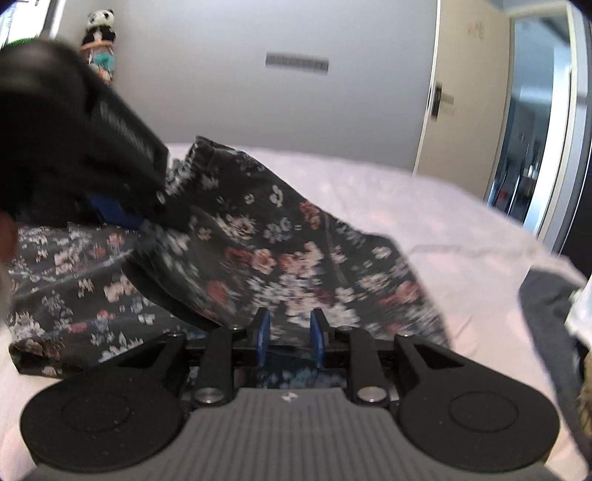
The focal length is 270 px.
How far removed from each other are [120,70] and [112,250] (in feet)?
6.821

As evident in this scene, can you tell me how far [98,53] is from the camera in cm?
125.0

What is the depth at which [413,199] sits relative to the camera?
73.5 centimetres

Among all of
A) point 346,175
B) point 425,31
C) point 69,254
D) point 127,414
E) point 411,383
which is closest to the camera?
point 127,414

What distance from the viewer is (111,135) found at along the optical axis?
0.072m

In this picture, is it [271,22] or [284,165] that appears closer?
[284,165]

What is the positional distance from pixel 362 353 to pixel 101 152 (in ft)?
0.345

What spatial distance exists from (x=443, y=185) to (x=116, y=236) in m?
1.157

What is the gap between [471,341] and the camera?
25.8 centimetres

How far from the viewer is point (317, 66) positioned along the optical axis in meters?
1.578

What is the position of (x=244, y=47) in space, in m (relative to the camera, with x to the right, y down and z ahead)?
(-0.327, -1.353, 1.506)

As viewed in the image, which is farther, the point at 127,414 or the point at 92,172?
the point at 92,172

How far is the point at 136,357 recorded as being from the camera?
69 mm

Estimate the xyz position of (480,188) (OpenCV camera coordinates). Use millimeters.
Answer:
(1551, -481, 1865)

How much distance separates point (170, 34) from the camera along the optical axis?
140.1cm

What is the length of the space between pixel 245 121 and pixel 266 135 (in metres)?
0.179

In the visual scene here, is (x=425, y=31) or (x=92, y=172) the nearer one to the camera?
(x=92, y=172)

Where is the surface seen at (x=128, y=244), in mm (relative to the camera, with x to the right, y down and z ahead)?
(-226, -4, 334)

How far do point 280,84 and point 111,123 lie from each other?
188.6cm

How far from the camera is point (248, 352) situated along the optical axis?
3.33 inches

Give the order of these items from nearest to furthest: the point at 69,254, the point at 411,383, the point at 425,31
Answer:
the point at 411,383 → the point at 69,254 → the point at 425,31

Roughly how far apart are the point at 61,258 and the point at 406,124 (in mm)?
2033

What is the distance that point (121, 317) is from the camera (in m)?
0.219
